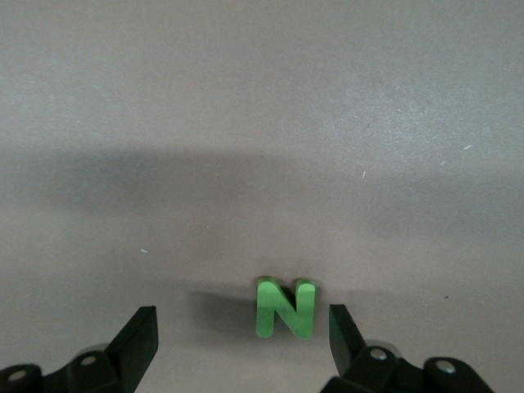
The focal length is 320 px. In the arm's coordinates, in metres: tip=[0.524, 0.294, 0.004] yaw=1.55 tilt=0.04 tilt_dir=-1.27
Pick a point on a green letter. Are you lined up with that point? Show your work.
Green letter: at (272, 300)
Spot straight below the gripper: (244, 305)
Gap right in the picture ≈ 0.015 m
Gap up in the picture ≈ 0.006 m
Picture right, in the arm's axes = (cos(yaw), sin(yaw)) = (cos(1.55), sin(1.55)) = (0.021, 1.000)
Picture up, in the arm's axes = (-sin(yaw), cos(yaw)) = (-1.000, 0.021)
Move = gap right × picture right + gap up × picture up = 0.015 × (0.021, 1.000) + 0.006 × (-1.000, 0.021) = (-0.006, 0.015) m
Target = tip + move = (0.524, 0.294) + (-0.006, 0.015) = (0.518, 0.309) m
Distance to move = √((-0.006)² + 0.015²) = 0.016 m
Lined up (within 0.02 m)? 0.016 < 0.02, so yes
